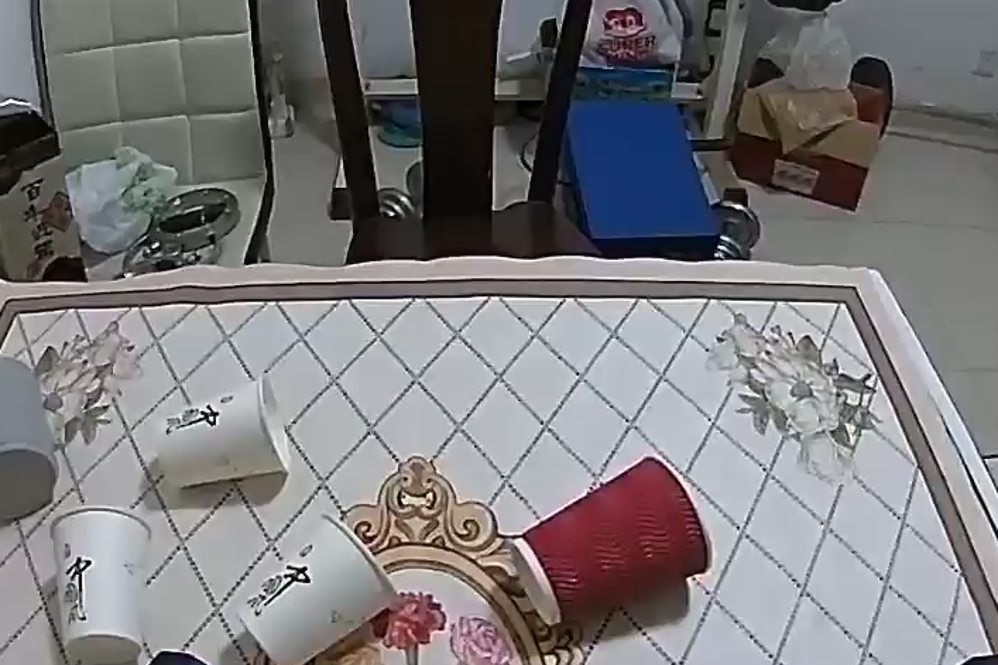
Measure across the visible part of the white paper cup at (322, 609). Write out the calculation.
Physical size ≈ 6.0 cm
Endpoints: (285, 562), (343, 637)
Apparent size = √((343 − 285)² + (637 − 562)²) = 95 px
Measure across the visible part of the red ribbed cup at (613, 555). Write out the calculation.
Physical size ≈ 7.3 cm
Endpoints: (586, 496), (633, 597)
Apparent size = √((633 − 586)² + (597 − 496)²) = 111 px
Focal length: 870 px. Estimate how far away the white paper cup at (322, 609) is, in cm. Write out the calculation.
Distance from the camera = focal length × physical size ÷ apparent size = 870 × 6.0 ÷ 95 = 54.9 cm
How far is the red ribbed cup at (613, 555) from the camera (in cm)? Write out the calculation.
Distance from the camera = focal length × physical size ÷ apparent size = 870 × 7.3 ÷ 111 = 57.2 cm
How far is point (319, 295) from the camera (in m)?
0.79
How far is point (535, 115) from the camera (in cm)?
230.3
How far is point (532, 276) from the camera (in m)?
0.83
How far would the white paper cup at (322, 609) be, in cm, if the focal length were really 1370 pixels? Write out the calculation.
Distance from the camera = focal length × physical size ÷ apparent size = 1370 × 6.0 ÷ 95 = 86.5 cm
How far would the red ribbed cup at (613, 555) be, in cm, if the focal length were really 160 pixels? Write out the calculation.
Distance from the camera = focal length × physical size ÷ apparent size = 160 × 7.3 ÷ 111 = 10.5 cm
